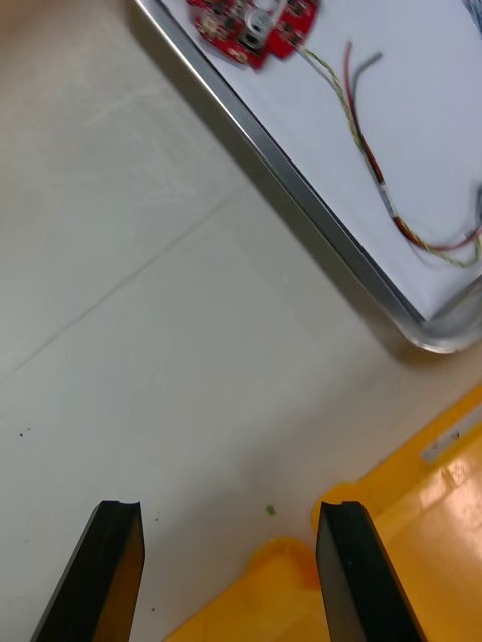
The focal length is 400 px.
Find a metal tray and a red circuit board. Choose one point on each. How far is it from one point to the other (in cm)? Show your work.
Metal tray: pixel (461, 322), depth ≈ 28.8 cm
Red circuit board: pixel (243, 32), depth ≈ 25.9 cm
Difference across the image ≈ 25.0 cm
Depth difference = 28.8 - 25.9 = 2.9 cm
Straight-line distance = √(difference across the image² + depth difference²) = √(25.0² + 2.9²) = 25.2 cm
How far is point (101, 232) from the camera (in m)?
0.264
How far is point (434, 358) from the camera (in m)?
0.288
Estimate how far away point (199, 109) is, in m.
0.266
